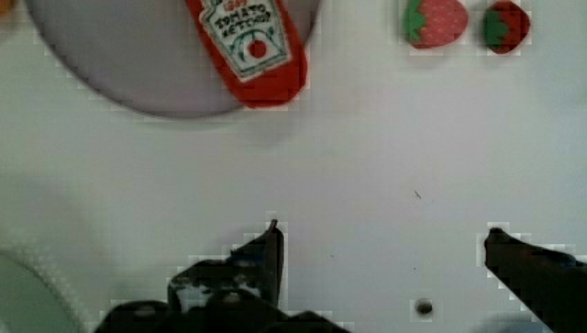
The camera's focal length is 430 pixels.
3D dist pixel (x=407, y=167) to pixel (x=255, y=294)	26.3 centimeters
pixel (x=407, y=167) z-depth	34.7 centimeters
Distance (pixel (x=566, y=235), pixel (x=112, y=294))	37.8 centimeters
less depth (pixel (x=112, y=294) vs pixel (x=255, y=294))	Pixel (x=255, y=294)
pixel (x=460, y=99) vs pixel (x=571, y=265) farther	Pixel (x=460, y=99)
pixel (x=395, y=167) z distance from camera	34.7 centimeters
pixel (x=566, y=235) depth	35.5 centimeters
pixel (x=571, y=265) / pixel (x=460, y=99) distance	23.9 centimeters
